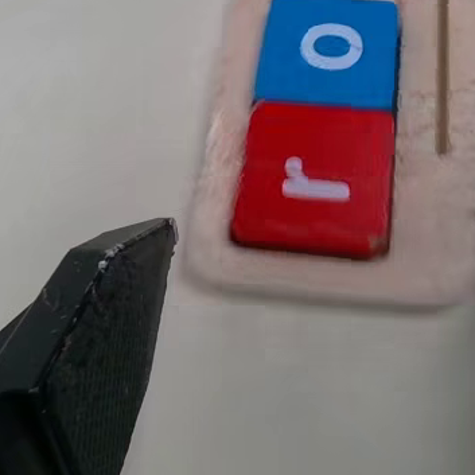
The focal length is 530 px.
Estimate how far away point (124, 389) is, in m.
0.076
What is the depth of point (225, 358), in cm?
10.3
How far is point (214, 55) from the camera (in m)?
0.134
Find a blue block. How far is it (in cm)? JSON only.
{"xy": [330, 49], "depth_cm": 12.1}
